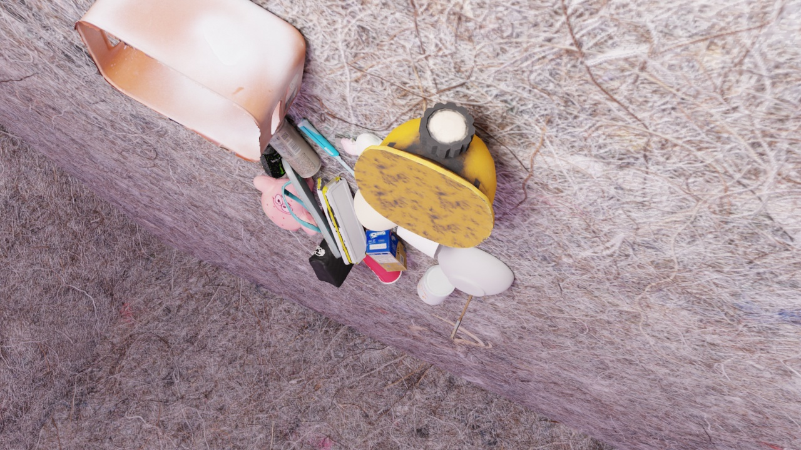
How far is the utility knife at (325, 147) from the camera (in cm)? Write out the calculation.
Edges: (300, 121), (354, 175)
Real size parallel to the image plane ≈ 14.2 cm
Apparent size = √((354 − 300)² + (175 − 121)²) = 76 px
Focal length ≈ 570 px
Distance = focal length × real size / apparent size = 570 × 14.2 / 76 = 106.5 cm
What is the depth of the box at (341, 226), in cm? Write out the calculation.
Edges: (330, 180), (358, 263)
Real size parallel to the image plane ≈ 18.8 cm
Apparent size = √((358 − 330)² + (263 − 180)²) = 88 px
Distance = focal length × real size / apparent size = 570 × 18.8 / 88 = 121.8 cm
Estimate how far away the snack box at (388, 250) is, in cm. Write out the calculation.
Edges: (389, 229), (389, 271)
Real size parallel to the image plane ≈ 9.8 cm
Apparent size = 271 − 229 = 42 px
Distance = focal length × real size / apparent size = 570 × 9.8 / 42 = 133.0 cm
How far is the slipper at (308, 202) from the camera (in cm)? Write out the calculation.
Edges: (283, 158), (340, 257)
Real size parallel to the image plane ≈ 24.3 cm
Apparent size = √((340 − 283)² + (257 − 158)²) = 114 px
Distance = focal length × real size / apparent size = 570 × 24.3 / 114 = 121.5 cm
